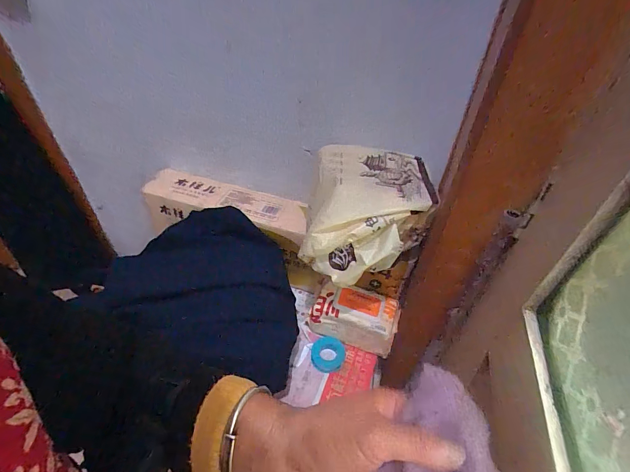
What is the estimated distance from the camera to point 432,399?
0.24 m

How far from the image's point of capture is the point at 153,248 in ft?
2.09

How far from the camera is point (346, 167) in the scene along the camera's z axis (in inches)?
21.34

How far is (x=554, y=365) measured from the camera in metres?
0.30

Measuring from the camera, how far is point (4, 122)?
2.553 feet

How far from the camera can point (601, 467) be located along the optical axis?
0.23m

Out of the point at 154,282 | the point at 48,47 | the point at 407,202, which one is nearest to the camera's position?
the point at 407,202

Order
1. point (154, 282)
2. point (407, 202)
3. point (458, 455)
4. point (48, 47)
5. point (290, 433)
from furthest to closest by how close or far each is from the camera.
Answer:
point (48, 47) → point (154, 282) → point (407, 202) → point (290, 433) → point (458, 455)

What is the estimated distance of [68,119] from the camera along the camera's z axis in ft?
2.49

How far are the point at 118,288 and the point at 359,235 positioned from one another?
41.5cm

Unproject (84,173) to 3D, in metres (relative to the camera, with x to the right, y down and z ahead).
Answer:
(-0.586, -0.160, 0.849)

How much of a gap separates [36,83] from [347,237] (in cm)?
76.8

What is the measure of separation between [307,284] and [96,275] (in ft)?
1.29

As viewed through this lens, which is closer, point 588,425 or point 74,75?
point 588,425

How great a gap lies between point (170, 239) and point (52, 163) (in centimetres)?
46.4

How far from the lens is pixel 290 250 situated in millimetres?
677

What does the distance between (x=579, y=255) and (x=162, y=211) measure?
0.71 m

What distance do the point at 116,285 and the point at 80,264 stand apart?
9.3 cm

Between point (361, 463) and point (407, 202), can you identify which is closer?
point (361, 463)

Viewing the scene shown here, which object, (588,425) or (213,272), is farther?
(213,272)

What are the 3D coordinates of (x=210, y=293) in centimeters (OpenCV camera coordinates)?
(-18.0, 9.9, 57.2)

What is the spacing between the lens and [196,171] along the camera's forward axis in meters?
0.76

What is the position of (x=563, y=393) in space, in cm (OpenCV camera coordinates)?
(21.1, 13.4, 28.3)
